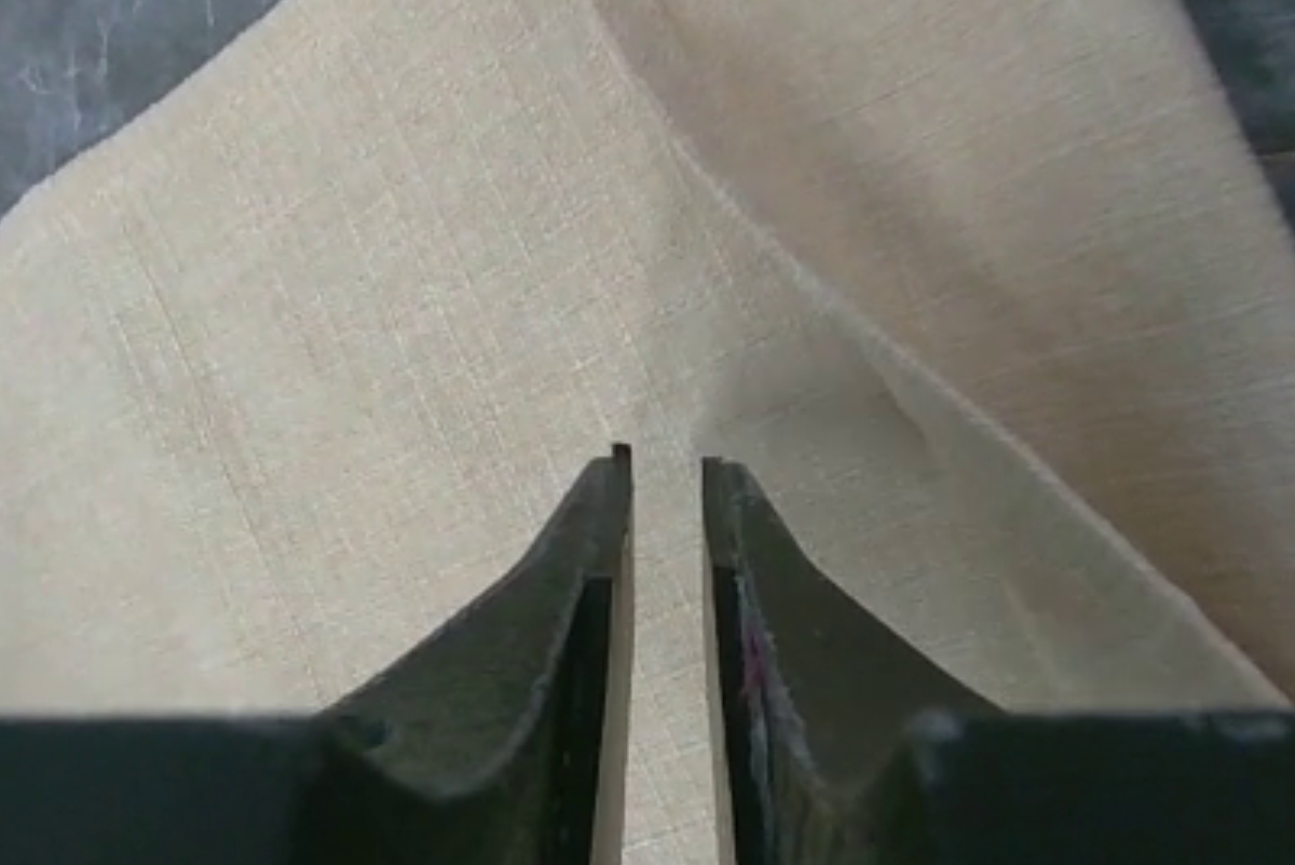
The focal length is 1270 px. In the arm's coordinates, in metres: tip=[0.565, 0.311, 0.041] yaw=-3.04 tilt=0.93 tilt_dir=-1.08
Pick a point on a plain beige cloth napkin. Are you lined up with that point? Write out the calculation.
Plain beige cloth napkin: pixel (765, 118)
Where the gripper would land if it went straight down: (732, 469)
Offset right in the picture ≈ 0.007 m
Offset up in the picture ≈ 0.045 m
Picture right, in the arm's axes = (cos(yaw), sin(yaw)) = (cos(-3.04), sin(-3.04)) = (-0.995, -0.101)
Picture up, in the arm's axes = (-sin(yaw), cos(yaw)) = (0.101, -0.995)
Move = offset right * picture right + offset up * picture up = 0.007 * (-0.995, -0.101) + 0.045 * (0.101, -0.995) = (-0.002, -0.045) m
Target = tip + move = (0.565, 0.311) + (-0.002, -0.045) = (0.563, 0.266) m
Length of the move = sqrt((-0.002)^2 + (-0.045)^2) = 0.045 m
Lined up (within 0.02 m)? 0.045 >= 0.02, so no
